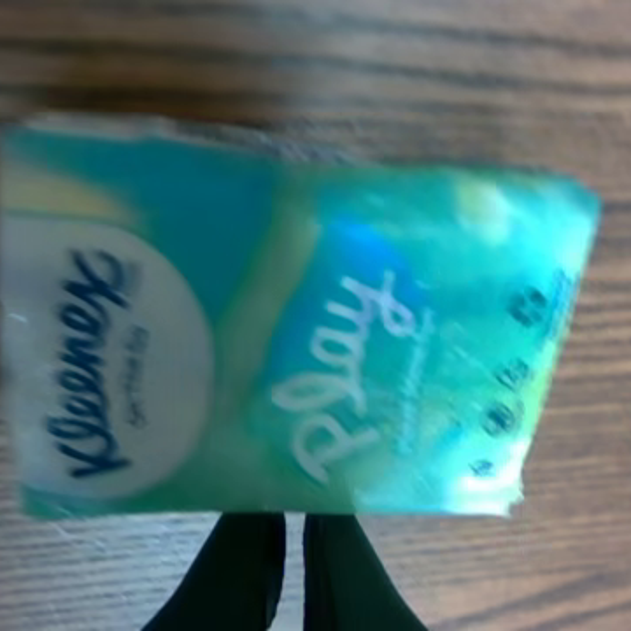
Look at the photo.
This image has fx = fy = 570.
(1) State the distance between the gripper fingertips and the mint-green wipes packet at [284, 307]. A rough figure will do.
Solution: 4 centimeters
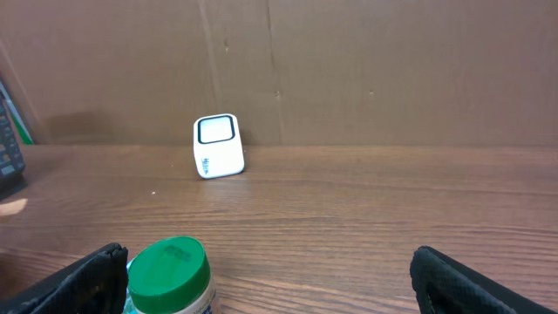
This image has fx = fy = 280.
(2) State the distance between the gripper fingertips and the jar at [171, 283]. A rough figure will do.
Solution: 16 centimeters
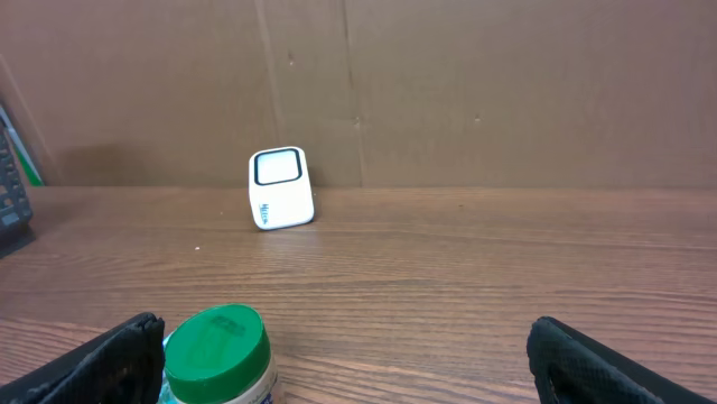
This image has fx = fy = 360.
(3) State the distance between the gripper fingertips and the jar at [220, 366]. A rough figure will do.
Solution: 16 centimeters
